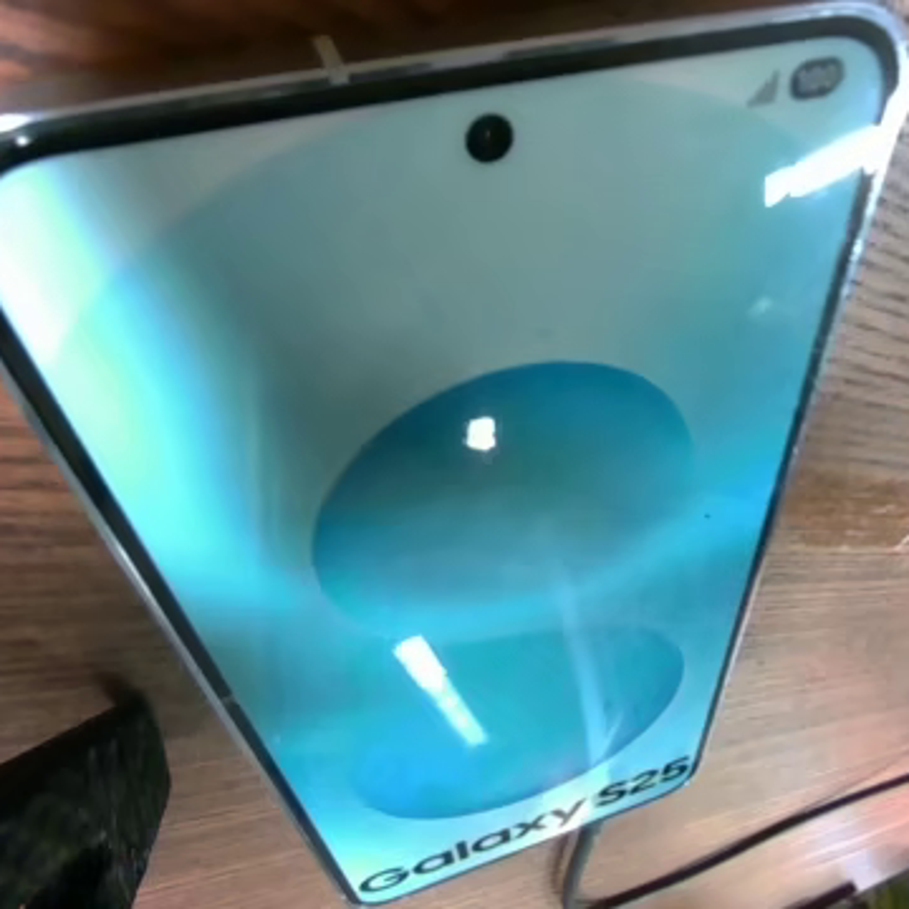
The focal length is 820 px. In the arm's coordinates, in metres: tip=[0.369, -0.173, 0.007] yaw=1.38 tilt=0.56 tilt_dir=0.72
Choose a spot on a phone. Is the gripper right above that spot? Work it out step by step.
Phone: pixel (397, 306)
Going straight down, the gripper lands at: (513, 660)
Gap right in the image ≈ -0.007 m
Gap up in the image ≈ 0.055 m
Image right, in the arm's axes = (cos(yaw), sin(yaw)) = (cos(1.38), sin(1.38)) = (0.190, 0.982)
Image up, in the arm's axes = (-sin(yaw), cos(yaw)) = (-0.982, 0.190)
Move = gap right × image right + gap up × image up = -0.007 × (0.190, 0.982) + 0.055 × (-0.982, 0.190) = (-0.055, 0.004) m
Goal = tip + move = (0.369, -0.173) + (-0.055, 0.004) = (0.314, -0.169) m
Length of the move = √((-0.055)² + 0.004²) = 0.055 m
Lined up (within 0.02 m)? 0.055 ≥ 0.02, so no
